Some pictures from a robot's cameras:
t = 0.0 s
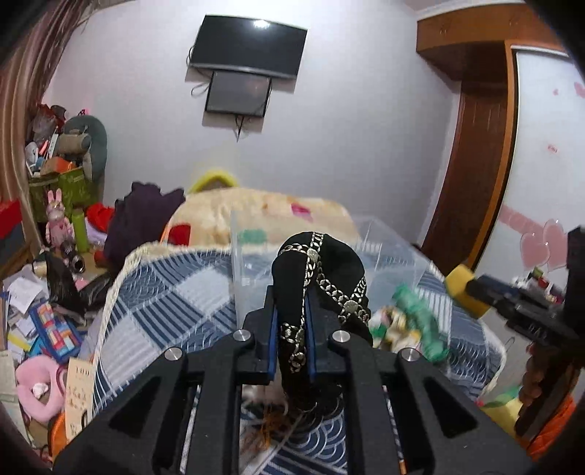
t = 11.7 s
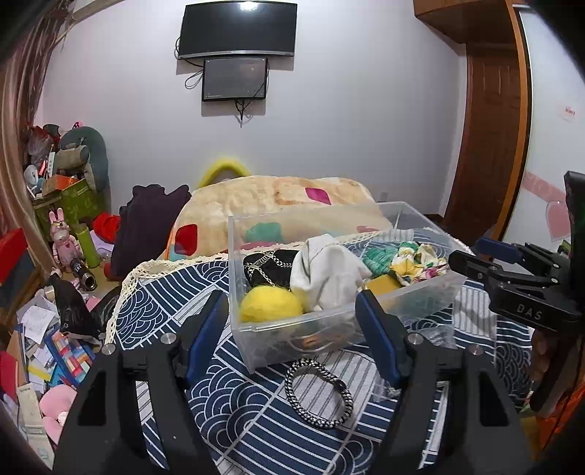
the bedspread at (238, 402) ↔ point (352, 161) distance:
1.67 meters
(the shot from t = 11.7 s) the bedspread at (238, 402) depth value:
0.15 meters
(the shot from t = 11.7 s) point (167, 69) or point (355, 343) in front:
point (355, 343)
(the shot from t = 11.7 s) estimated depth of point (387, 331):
0.07 meters
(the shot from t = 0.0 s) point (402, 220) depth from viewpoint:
2.08 meters
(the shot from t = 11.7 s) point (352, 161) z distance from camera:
1.58 meters
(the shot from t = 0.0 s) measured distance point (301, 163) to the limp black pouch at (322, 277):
1.56 meters
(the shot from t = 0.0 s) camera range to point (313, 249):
0.13 meters
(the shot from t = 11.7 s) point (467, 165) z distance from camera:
1.58 meters
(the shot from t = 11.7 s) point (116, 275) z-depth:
0.49 meters
